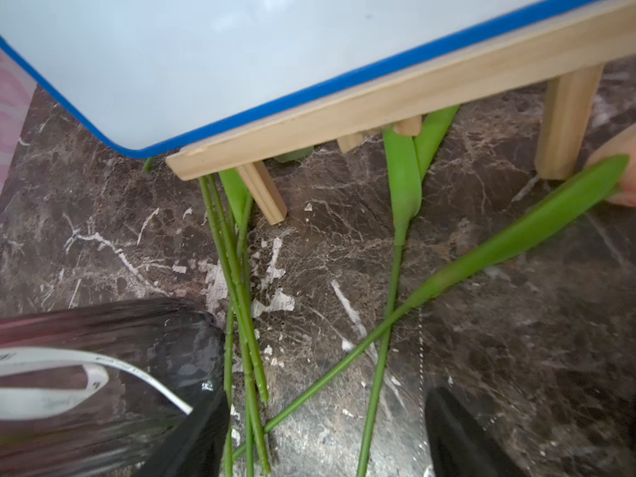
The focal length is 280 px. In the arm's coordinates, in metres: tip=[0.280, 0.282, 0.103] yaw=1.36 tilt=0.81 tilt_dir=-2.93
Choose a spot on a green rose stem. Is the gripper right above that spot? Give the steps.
Green rose stem: pixel (590, 184)
Spot straight below the gripper: (378, 371)
Gap right in the image ≈ 0.108 m
Gap up in the image ≈ 0.085 m
Image right, in the arm's axes = (cos(yaw), sin(yaw)) = (cos(1.36), sin(1.36)) = (0.209, 0.978)
Image up, in the arm's axes = (-sin(yaw), cos(yaw)) = (-0.978, 0.209)
Move = gap right × image right + gap up × image up = 0.108 × (0.209, 0.978) + 0.085 × (-0.978, 0.209) = (-0.061, 0.123) m
Target = tip + move = (0.280, 0.282) + (-0.061, 0.123) = (0.219, 0.405) m
Length of the move = √((-0.061)² + 0.123²) = 0.137 m
Lined up (within 0.02 m)? 0.137 ≥ 0.02, so no
